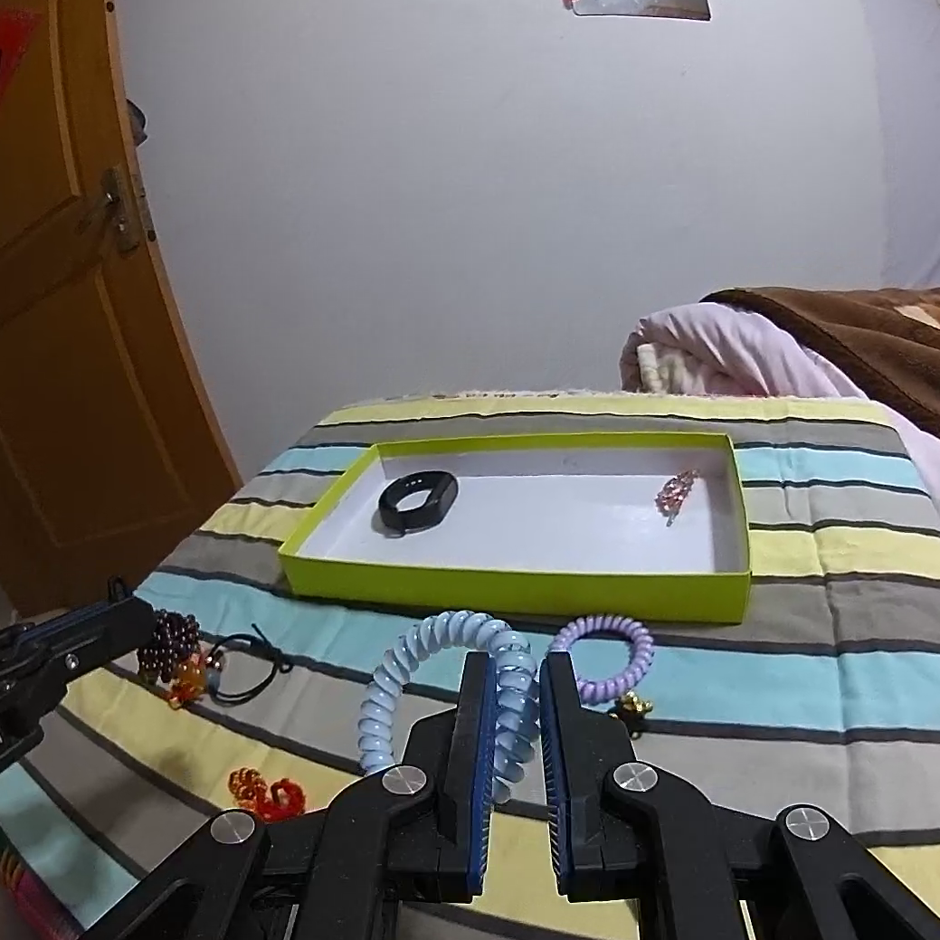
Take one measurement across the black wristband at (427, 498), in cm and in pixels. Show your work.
True size ~ 5.7 cm
Edges: (379, 512), (456, 490)
Size in pixels = sqrt((456 - 379)**2 + (512 - 490)**2) = 80 px
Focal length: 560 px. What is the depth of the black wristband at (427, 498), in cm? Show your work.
Depth = focal length * true size / size in pixels = 560 * 5.7 / 80 = 39.9 cm
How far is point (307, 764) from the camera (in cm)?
23.8
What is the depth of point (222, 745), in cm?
25.1
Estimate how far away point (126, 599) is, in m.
0.159
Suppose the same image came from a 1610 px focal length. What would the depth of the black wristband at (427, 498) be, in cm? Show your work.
Depth = focal length * true size / size in pixels = 1610 * 5.7 / 80 = 114.7 cm
